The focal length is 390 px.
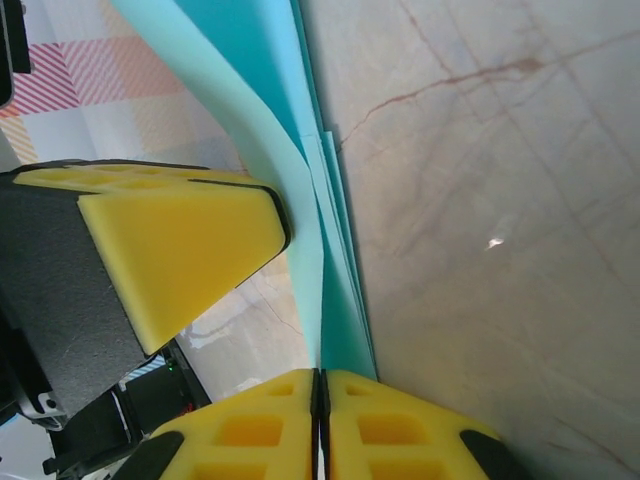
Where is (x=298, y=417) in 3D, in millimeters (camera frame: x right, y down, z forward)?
(-3, 31, 68)

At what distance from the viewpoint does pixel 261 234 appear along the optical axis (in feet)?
0.29

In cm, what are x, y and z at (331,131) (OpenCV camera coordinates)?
(0.3, -2.0, 7.2)

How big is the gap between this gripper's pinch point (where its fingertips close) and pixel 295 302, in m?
0.03

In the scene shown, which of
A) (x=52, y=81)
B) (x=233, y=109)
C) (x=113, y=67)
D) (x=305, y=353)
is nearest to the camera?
(x=233, y=109)

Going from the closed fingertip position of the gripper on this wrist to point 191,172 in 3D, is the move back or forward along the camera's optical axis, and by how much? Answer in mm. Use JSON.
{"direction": "forward", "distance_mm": 20}

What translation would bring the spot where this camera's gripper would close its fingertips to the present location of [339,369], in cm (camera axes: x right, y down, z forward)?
(0.4, -0.4, 0.2)

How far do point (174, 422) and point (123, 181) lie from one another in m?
0.06

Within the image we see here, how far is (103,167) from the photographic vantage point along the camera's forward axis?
0.11 m

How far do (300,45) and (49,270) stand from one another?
0.07 metres

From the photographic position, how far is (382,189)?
6.6 centimetres

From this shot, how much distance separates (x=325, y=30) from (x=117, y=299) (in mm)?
64

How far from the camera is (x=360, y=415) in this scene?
69 millimetres

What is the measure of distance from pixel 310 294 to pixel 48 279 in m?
0.06

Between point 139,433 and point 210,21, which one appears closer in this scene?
point 210,21

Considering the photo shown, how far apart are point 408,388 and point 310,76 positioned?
0.06m

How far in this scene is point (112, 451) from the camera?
379 millimetres

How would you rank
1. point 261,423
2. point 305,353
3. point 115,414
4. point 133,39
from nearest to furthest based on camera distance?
point 261,423, point 305,353, point 133,39, point 115,414

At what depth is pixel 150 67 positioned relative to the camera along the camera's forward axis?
165 mm

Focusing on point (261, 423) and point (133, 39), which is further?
point (133, 39)

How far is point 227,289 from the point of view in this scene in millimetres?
87

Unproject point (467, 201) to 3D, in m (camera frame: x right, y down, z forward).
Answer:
(0.020, -0.005, 0.052)

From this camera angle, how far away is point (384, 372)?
8.5cm

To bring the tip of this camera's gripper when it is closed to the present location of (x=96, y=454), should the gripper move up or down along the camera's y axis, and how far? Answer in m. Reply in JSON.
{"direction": "down", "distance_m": 0.169}

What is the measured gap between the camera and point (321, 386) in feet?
0.27

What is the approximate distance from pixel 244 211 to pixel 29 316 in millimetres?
54

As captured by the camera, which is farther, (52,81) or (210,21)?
(52,81)
